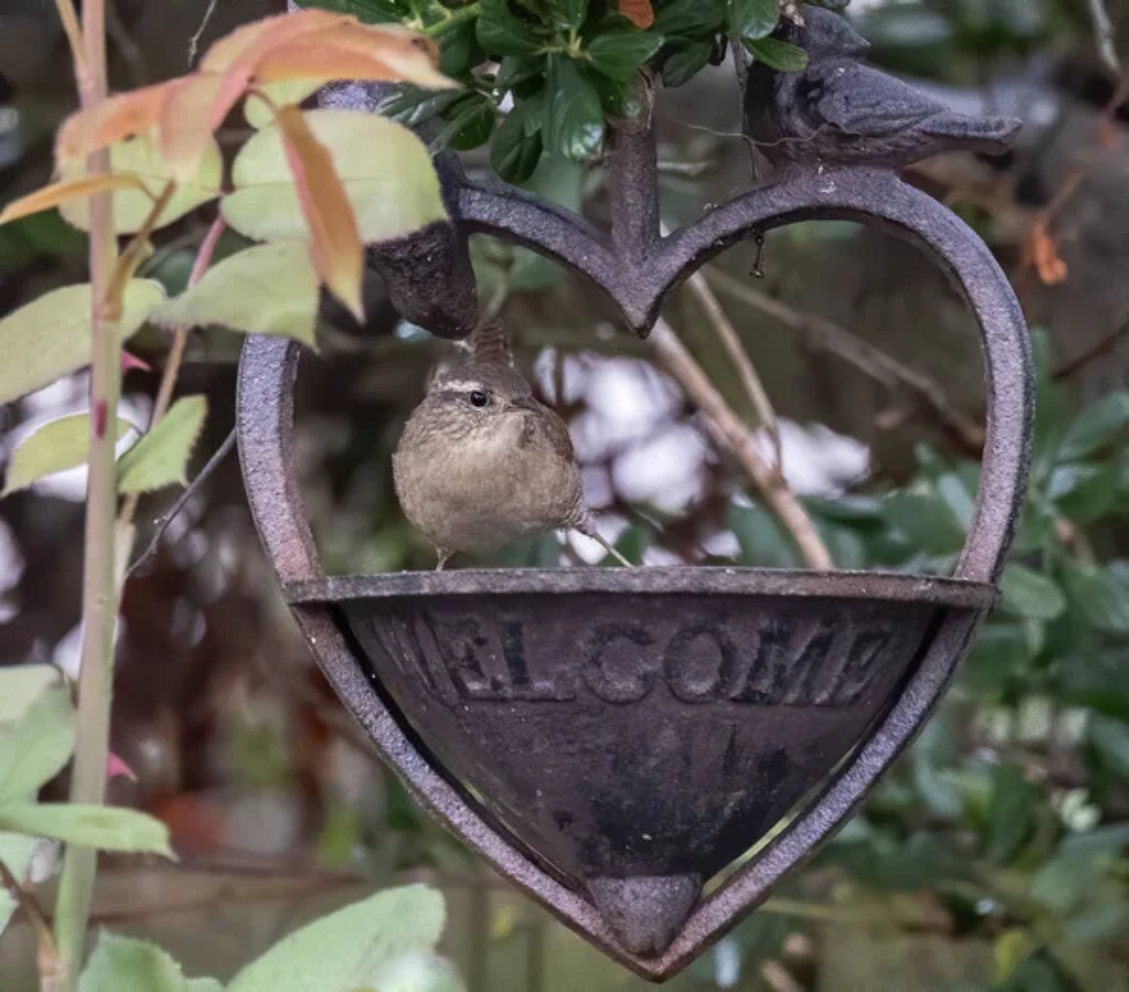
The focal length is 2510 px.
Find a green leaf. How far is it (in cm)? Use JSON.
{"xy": [358, 166], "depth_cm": 49.6}
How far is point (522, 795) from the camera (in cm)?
77.9
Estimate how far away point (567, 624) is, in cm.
73.0
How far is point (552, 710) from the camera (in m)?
0.750
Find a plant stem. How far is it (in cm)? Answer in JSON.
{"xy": [175, 354], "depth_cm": 53.3}
